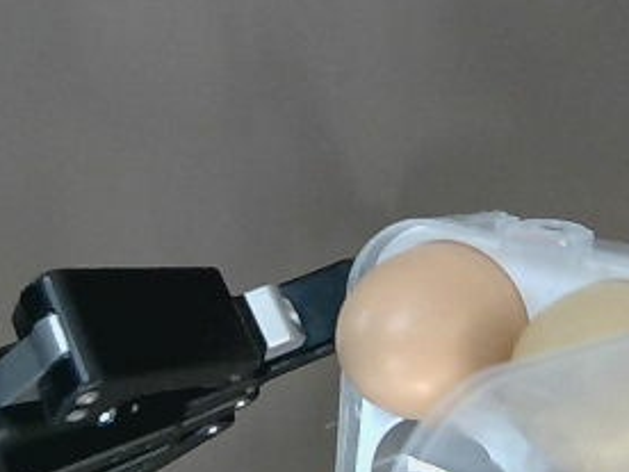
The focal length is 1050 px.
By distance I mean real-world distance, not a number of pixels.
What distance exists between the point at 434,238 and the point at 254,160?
0.11m

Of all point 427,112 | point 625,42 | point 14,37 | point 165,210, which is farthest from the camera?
point 14,37

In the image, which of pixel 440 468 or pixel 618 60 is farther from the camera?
pixel 618 60

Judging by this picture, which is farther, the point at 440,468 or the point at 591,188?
the point at 591,188

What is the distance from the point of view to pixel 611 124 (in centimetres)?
26.9

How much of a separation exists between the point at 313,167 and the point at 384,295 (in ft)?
0.32

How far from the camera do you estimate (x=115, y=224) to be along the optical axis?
0.40 m

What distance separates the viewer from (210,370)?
243 millimetres

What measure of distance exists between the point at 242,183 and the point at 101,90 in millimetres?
80

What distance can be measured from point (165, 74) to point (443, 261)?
0.16 meters

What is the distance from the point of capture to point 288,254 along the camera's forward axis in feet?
1.13

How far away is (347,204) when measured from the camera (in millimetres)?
326

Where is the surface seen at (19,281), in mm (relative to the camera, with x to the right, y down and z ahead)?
(-125, 19, 442)

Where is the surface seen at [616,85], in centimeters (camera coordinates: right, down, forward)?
(7.6, -3.8, 26.7)

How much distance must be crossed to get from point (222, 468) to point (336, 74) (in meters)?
0.15

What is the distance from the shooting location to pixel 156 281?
24.0 centimetres

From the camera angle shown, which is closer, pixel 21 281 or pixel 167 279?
pixel 167 279

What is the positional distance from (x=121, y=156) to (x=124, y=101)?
0.067 feet

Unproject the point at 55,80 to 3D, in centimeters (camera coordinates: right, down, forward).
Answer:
(-10.3, -6.2, 41.3)

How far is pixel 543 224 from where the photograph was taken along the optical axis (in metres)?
0.26

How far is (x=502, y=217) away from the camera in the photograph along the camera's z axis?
0.26 metres

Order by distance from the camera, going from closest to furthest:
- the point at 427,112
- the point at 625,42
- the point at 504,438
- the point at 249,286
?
the point at 504,438 < the point at 625,42 < the point at 427,112 < the point at 249,286

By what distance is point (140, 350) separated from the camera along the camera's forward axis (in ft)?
0.74
